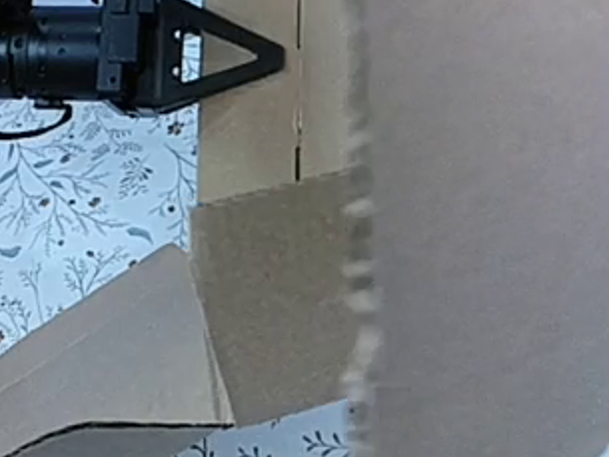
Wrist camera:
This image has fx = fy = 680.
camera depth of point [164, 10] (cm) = 35.6
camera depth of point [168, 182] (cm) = 58.4
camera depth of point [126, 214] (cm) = 57.1
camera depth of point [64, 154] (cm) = 64.5
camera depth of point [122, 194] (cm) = 58.8
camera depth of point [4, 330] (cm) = 51.4
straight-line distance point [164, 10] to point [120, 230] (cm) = 24.9
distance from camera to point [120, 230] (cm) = 56.0
